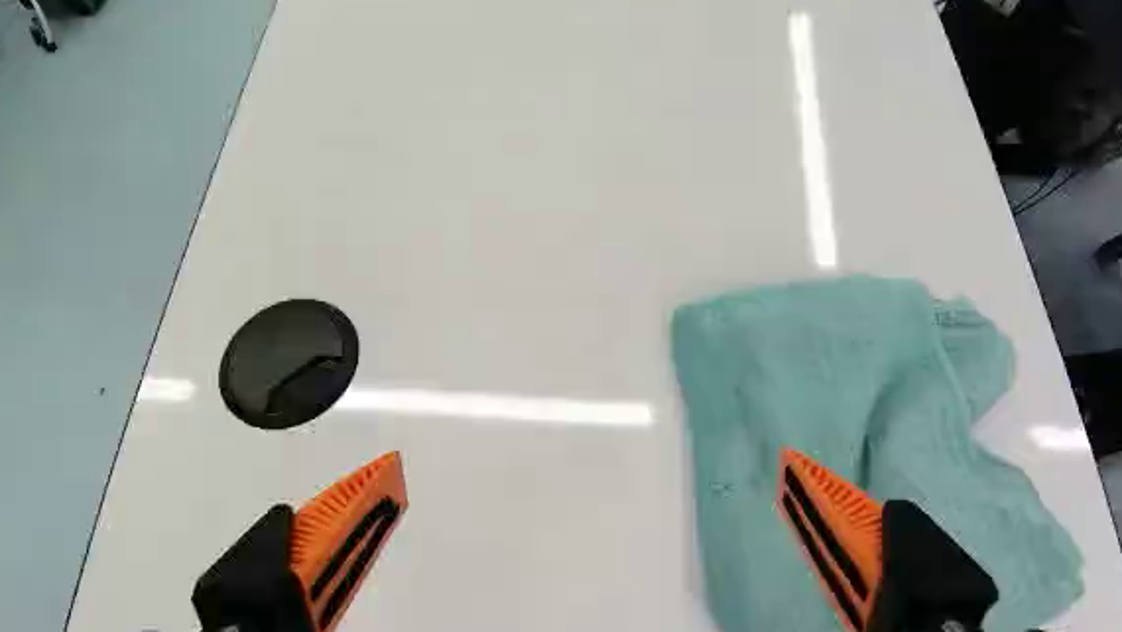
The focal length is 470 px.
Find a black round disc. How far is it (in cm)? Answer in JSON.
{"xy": [288, 361], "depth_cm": 30.8}
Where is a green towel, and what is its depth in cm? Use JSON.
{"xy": [867, 375], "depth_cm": 27.5}
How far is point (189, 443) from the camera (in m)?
0.29
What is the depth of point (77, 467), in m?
1.01
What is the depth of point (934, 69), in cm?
39.1
